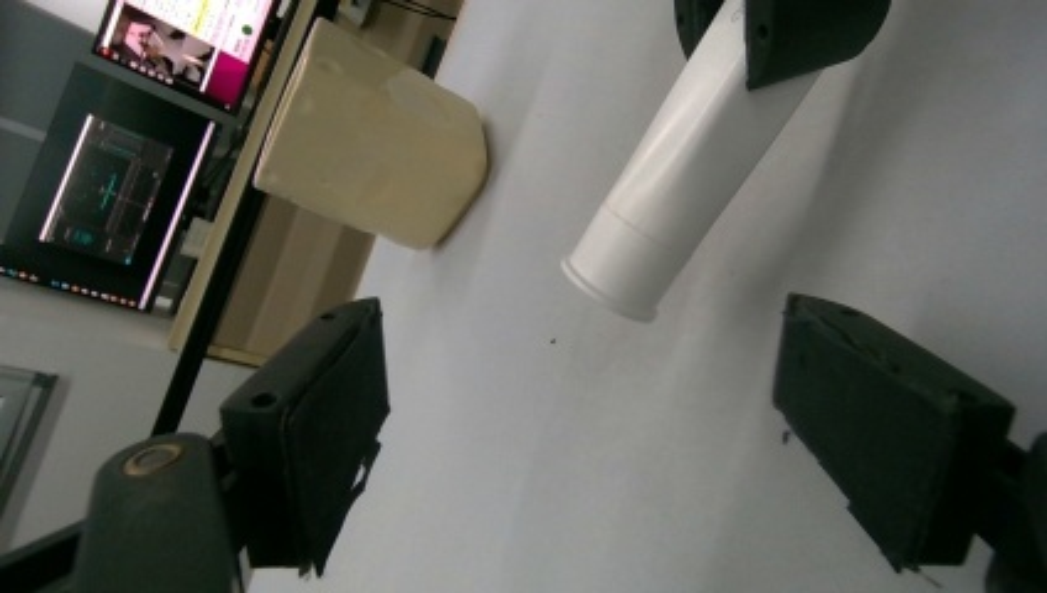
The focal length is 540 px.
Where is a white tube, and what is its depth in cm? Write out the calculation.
Location: (717, 124)
Opposite edges: (597, 300), (744, 80)
Size in pixels = √((744 − 597)² + (300 − 80)²) = 265 px
Physical size ≈ 5.4 cm
Distance = focal length × physical size / size in pixels = 540 × 5.4 / 265 = 11.0 cm
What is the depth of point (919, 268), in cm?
11.0
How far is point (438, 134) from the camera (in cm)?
28.9
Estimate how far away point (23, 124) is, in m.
1.496
